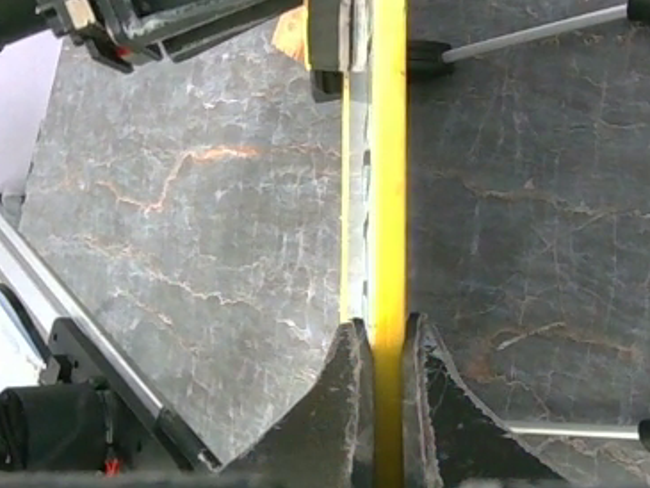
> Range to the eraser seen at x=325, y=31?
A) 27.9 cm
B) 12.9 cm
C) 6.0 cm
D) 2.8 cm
A
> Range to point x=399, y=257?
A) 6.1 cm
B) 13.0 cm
B
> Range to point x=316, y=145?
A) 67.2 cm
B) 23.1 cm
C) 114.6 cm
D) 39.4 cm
D
